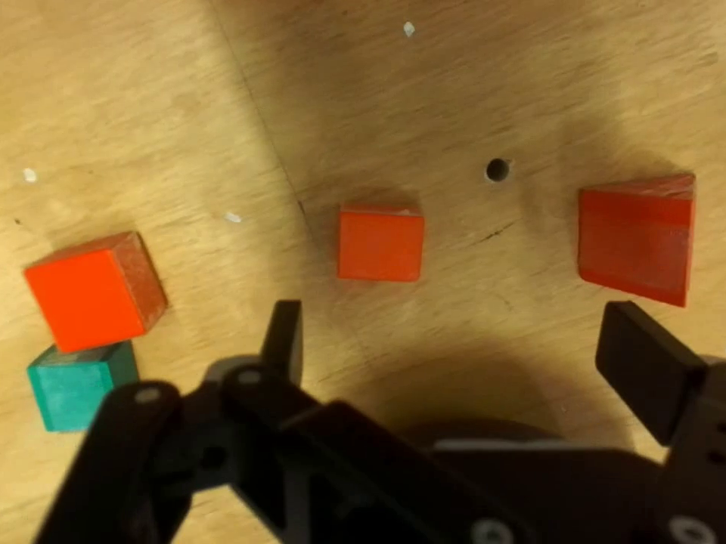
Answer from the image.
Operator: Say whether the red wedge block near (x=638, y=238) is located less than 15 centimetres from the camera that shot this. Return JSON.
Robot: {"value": false}
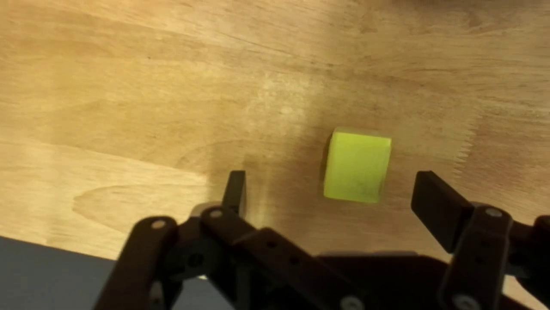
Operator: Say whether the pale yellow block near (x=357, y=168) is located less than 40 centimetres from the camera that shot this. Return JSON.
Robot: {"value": true}
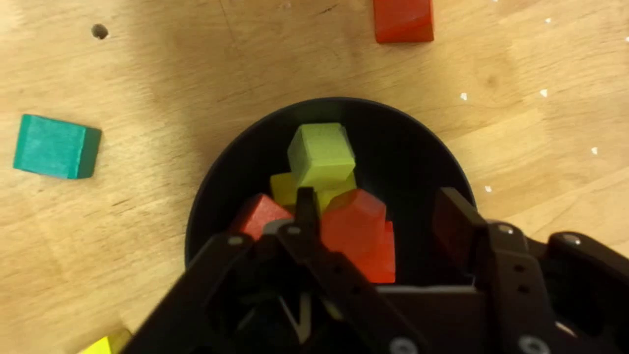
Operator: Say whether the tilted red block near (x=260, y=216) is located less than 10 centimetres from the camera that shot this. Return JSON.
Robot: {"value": false}
